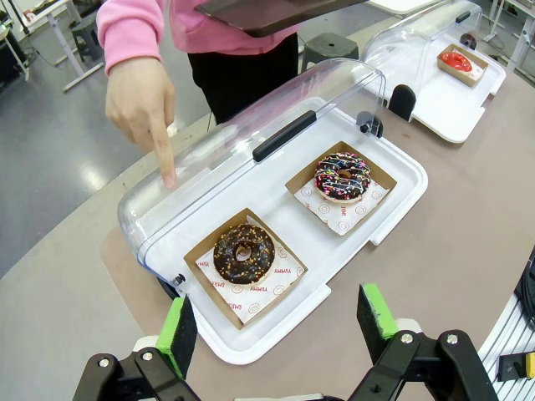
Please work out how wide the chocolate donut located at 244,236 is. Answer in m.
About 0.089m, judging by the image.
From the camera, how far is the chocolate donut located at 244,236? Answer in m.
0.443m or so.
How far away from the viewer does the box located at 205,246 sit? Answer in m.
The box located at 205,246 sits about 0.462m away.
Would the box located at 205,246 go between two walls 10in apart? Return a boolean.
True
